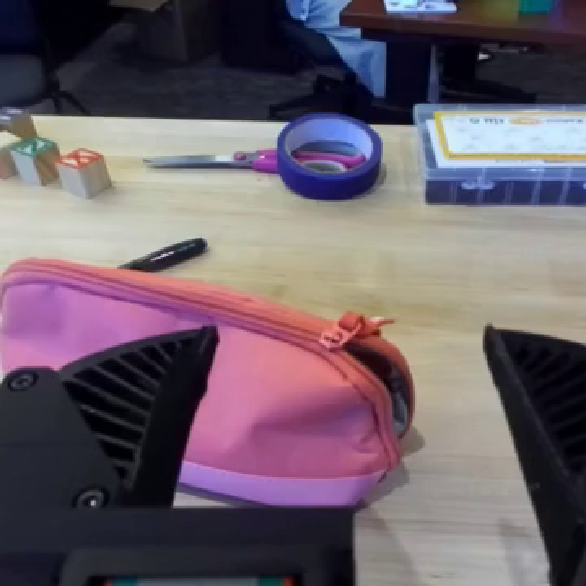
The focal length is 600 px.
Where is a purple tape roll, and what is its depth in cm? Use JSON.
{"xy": [318, 184], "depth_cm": 51.2}
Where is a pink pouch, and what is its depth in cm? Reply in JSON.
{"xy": [308, 404], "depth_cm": 27.2}
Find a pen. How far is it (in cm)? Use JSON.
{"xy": [163, 259], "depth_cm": 45.0}
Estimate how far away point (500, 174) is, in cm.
49.9
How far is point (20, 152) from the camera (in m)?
0.532
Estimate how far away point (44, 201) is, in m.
0.525
